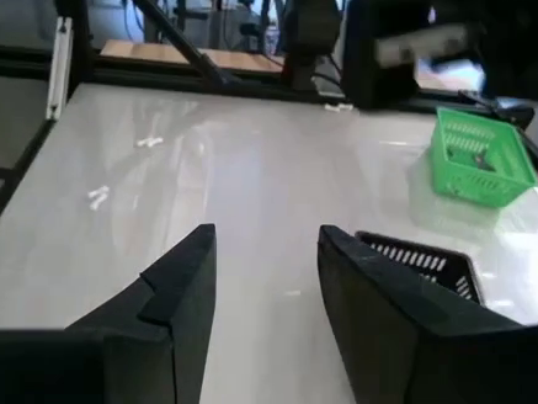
- How much does the wrist need to advance for the fingertips to be even with the black basket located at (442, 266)? Tell me briefly.
- 238 mm more.
- what correction lines the end effector up with the black basket? horizontal and vertical
Tell me briefly.
- Go 188 mm to the right and 161 mm down.
